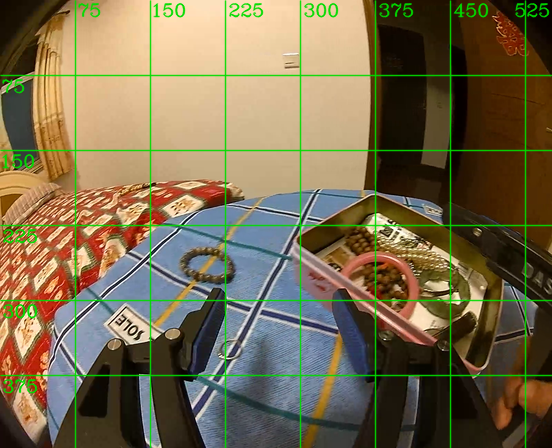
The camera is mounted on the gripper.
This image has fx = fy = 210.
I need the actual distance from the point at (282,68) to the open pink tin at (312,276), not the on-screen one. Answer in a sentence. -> The straight-line distance between the point at (282,68) and the open pink tin at (312,276) is 122.8cm.
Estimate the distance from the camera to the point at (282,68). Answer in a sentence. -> From the lens, the point at (282,68) is about 91.3cm away.
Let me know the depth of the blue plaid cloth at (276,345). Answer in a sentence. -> The blue plaid cloth at (276,345) lies at roughly 15.4cm from the camera.
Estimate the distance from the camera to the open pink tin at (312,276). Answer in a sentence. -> The distance from the camera to the open pink tin at (312,276) is 18.0cm.
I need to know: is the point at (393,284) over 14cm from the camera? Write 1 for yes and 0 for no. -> 1
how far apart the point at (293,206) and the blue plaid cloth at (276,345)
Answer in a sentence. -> The Euclidean distance from the point at (293,206) to the blue plaid cloth at (276,345) measures 20.8cm.
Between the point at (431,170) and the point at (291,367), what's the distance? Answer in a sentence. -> The direct distance between the point at (431,170) and the point at (291,367) works out to 318.7cm.
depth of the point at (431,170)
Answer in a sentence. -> The depth at the point at (431,170) is 227.8cm.
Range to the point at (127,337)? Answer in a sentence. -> The z-distance from the camera to the point at (127,337) is 14.5cm.
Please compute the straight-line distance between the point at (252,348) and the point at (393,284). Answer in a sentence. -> A string stretched from the point at (252,348) to the point at (393,284) would measure 14.4cm.
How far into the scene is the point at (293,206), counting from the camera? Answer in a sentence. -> The estimated depth of the point at (293,206) from the camera is 31.3cm.
